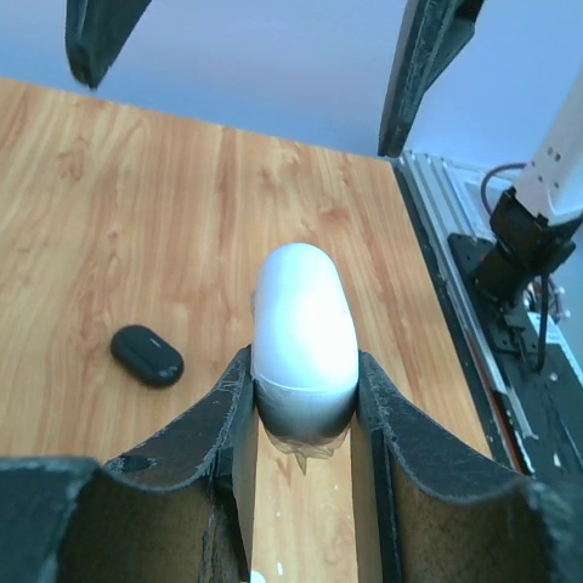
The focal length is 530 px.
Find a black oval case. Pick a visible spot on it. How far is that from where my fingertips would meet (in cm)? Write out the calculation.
Where the fingertips would meet: at (309, 358), depth ≈ 14.9 cm
Black oval case: at (145, 355), depth ≈ 42.6 cm
Forward = object depth − fingertip depth = 42.6 − 14.9 = 27.7 cm
Right of the fingertips ≈ -13.6 cm
Down from the fingertips ≈ 3.0 cm
Distance = √(forward² + right² + down²) = √(27.7² + (-13.6)² + 3.0²) = 31.0 cm
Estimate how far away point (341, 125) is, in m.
0.811
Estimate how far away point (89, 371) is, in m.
0.427
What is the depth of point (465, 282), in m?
0.657
